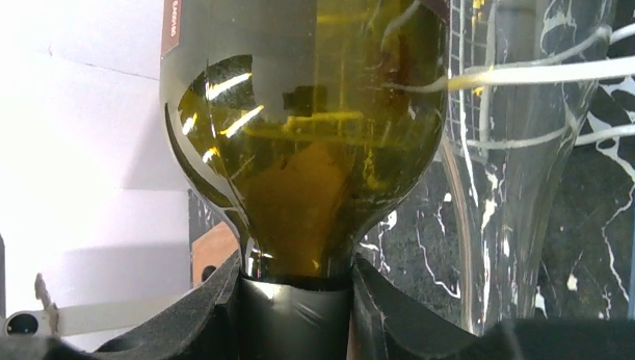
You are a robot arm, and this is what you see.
Depth estimate for the surface at (141, 91), please. Roughly is fine.
Depth: 0.52 m.
If I drew a straight line from the surface at (68, 10) to the surface at (25, 40), how long would it be? Roughly is fine.
The distance is about 0.07 m.
What's the z-distance of the surface at (303, 125) from the camera? Roughly is fine.
Estimated at 0.09 m.
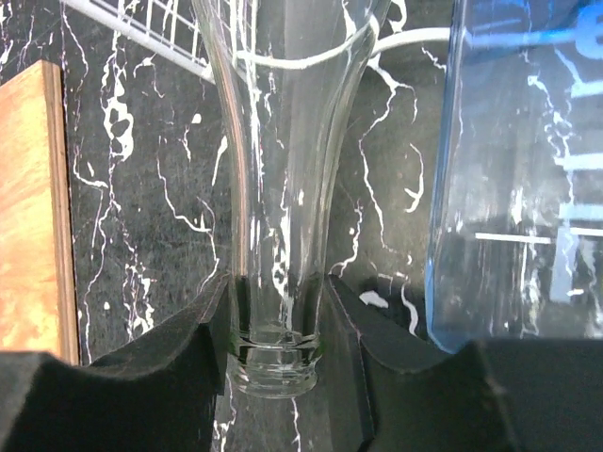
Depth estimate for the surface at (535, 328), please. Roughly is fine.
Depth: 0.14 m.
If I drew a straight line from the surface at (396, 180) to the surface at (21, 142), how long would it be? Roughly is fine.
The distance is about 0.26 m.
What's the z-distance of the surface at (401, 320) from the camera? Roughly is fine.
Estimated at 0.17 m.
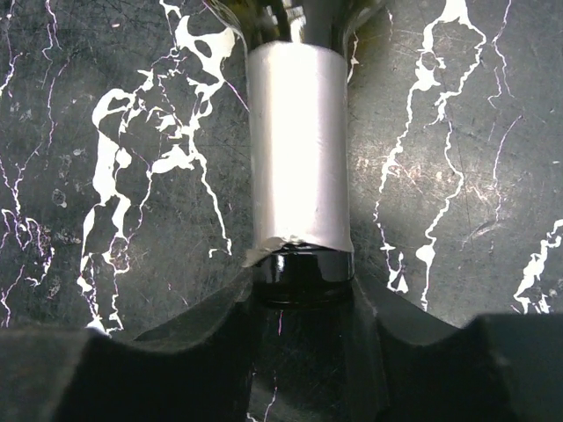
Depth estimate for the surface at (354, 173), please. Roughly is fine.
Depth: 0.15 m.
If I drew a straight line from the surface at (407, 345) to the surface at (526, 101), how long would it be? Roughly is fine.
The distance is about 0.12 m.
What's the z-distance of the surface at (295, 288) from the camera? Roughly is fine.
Estimated at 0.11 m.
